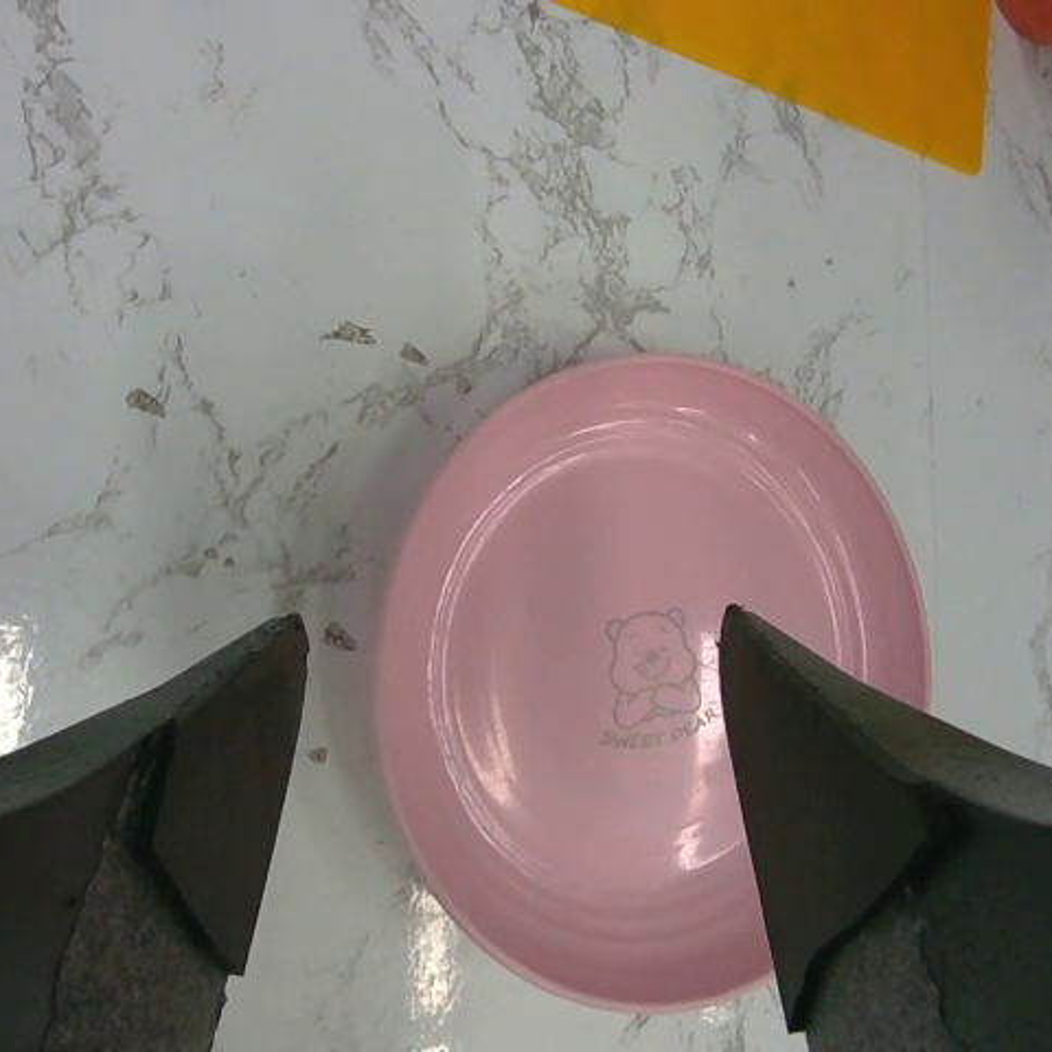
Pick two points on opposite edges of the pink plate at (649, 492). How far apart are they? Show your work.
Physical span ≈ 19.1 cm
Opposite edges: (475, 940), (793, 402)
Span in pixels = √((793 - 475)² + (940 - 402)²) = 625 px
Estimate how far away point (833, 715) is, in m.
0.096
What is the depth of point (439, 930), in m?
0.253
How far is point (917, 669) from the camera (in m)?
0.297
